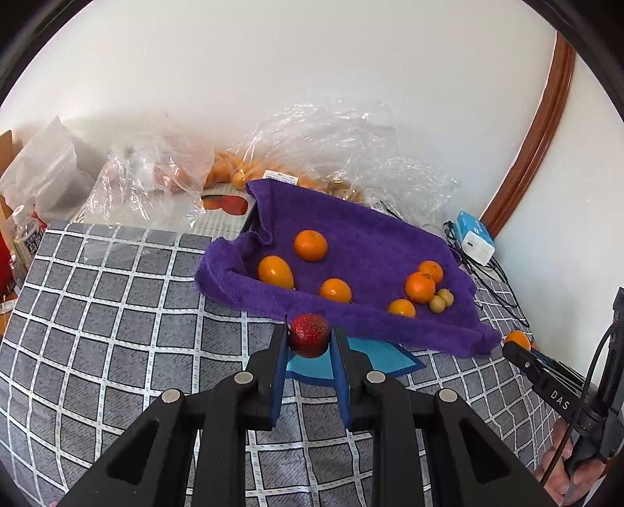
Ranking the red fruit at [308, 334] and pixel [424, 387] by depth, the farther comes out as pixel [424, 387].
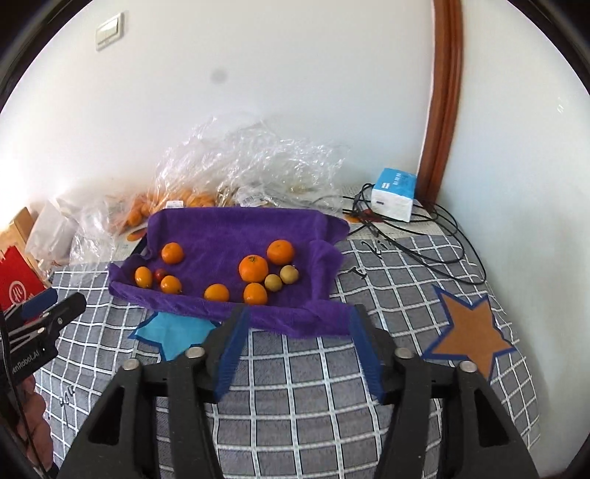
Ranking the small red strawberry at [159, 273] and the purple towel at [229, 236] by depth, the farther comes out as the purple towel.
